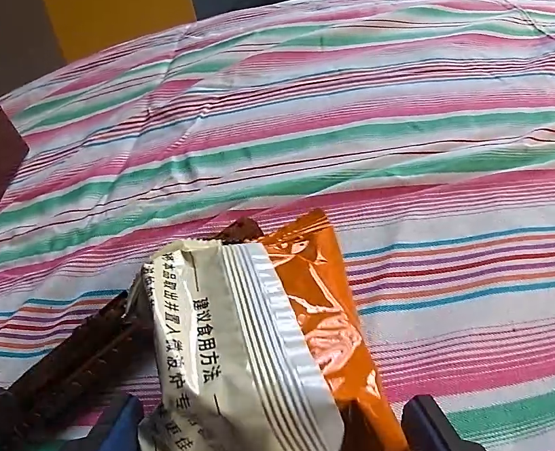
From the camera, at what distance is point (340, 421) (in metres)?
0.089

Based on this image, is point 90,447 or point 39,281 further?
point 39,281

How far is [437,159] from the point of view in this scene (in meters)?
0.212

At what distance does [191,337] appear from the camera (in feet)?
0.345

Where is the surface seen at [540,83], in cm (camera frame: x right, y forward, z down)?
(18.9, 24.9, -11.1)

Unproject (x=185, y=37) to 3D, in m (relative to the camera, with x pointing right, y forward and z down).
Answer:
(-0.097, 0.411, -0.205)

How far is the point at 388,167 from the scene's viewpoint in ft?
0.708

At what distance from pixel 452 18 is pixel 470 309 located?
30.4 centimetres

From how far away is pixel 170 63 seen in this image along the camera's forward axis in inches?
14.77

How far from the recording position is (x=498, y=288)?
0.154 meters

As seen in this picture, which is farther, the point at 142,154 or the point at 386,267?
the point at 142,154

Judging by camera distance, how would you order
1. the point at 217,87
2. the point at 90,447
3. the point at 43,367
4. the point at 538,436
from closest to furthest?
the point at 90,447 → the point at 538,436 → the point at 43,367 → the point at 217,87

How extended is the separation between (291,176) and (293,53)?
0.152 meters

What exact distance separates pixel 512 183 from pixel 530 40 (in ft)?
0.668

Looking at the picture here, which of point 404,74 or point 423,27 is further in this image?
point 423,27

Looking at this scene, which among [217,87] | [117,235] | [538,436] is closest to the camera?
[538,436]

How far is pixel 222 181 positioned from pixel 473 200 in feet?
0.446

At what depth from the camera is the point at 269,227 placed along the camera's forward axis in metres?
0.206

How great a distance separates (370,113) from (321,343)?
0.605ft

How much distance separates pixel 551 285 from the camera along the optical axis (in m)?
0.150

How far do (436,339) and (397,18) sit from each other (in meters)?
0.310

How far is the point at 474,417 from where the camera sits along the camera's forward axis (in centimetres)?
12.3

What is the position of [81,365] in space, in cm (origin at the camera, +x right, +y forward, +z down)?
(-8.3, 15.4, 5.6)
